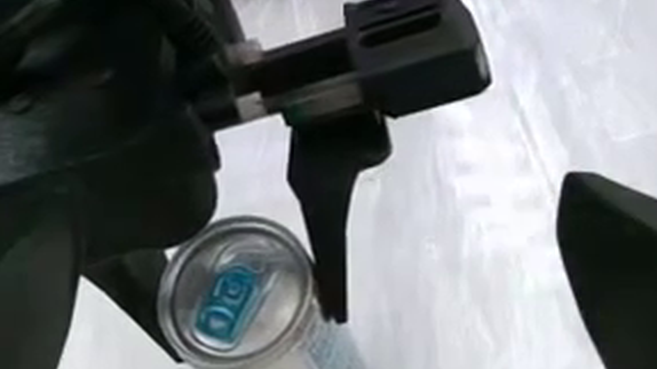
**Question:** Please identify which of point 40,161 and point 273,347 is nearest the camera.
A) point 273,347
B) point 40,161
**Answer:** B

**Question:** Please identify which of point 291,35 and point 495,310 is nearest the camera.
A) point 495,310
B) point 291,35
**Answer:** A

**Question:** Please identify which of point 108,131 and point 502,354 is nearest the camera.
A) point 502,354
B) point 108,131
**Answer:** B

**Question:** Depth estimate for point 362,351, please.
A) 78.0 centimeters
B) 164.2 centimeters
C) 37.0 centimeters
**Answer:** C

